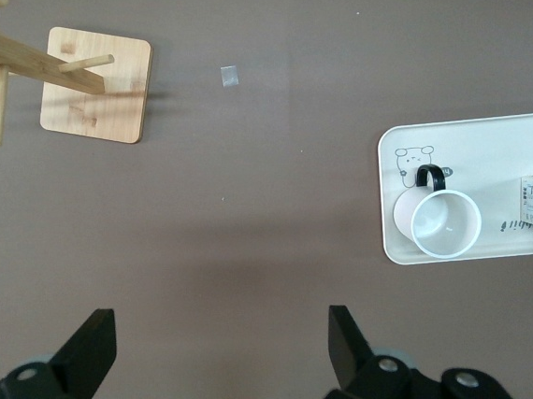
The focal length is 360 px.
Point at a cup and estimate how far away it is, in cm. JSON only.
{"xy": [438, 217], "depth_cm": 57.2}
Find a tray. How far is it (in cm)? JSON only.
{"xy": [483, 155], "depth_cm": 56.1}
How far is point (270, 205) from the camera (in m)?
0.579
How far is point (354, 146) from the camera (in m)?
0.566
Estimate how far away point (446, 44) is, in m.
0.546
